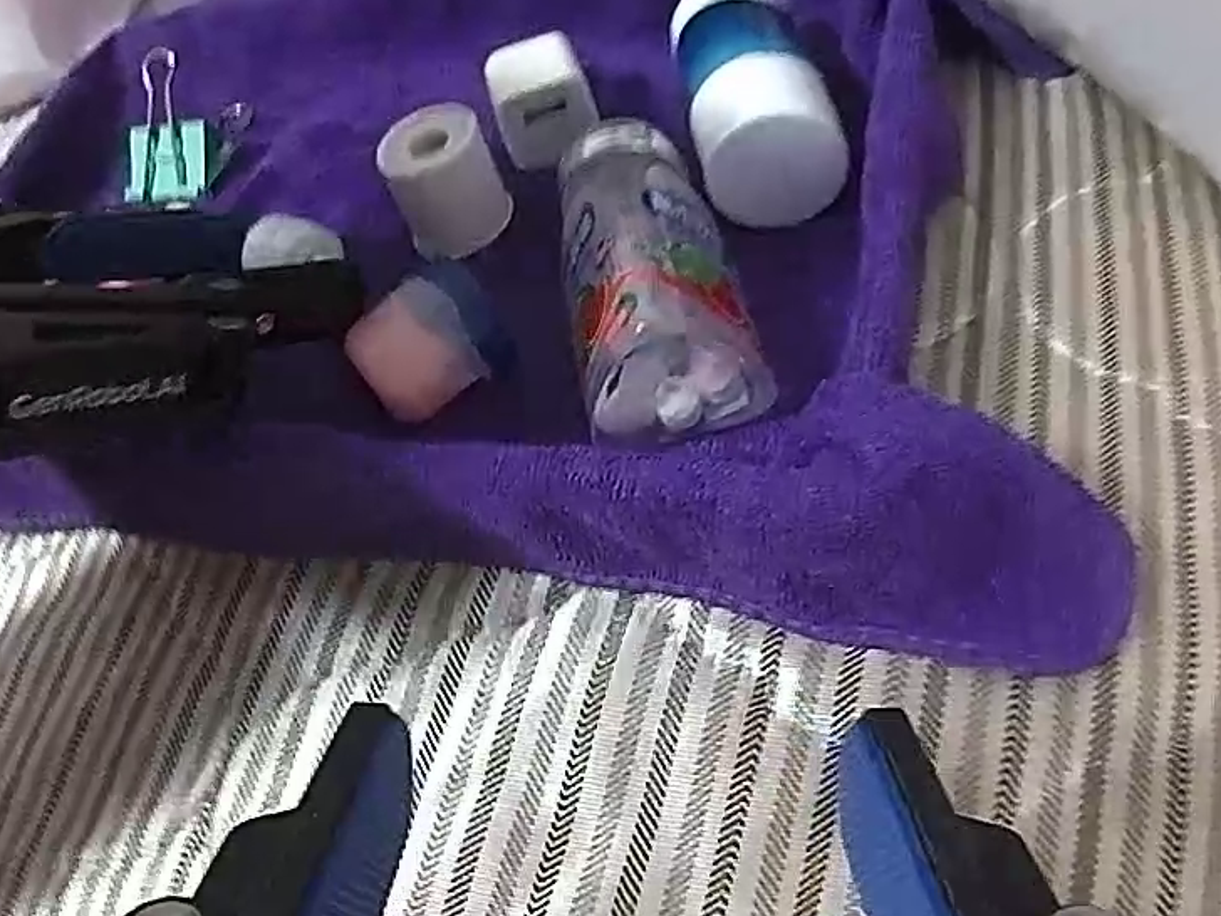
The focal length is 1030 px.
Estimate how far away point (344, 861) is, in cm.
9.0
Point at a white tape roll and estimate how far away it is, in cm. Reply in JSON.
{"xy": [441, 170], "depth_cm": 25.6}
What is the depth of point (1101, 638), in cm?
17.1
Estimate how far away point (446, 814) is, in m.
0.191
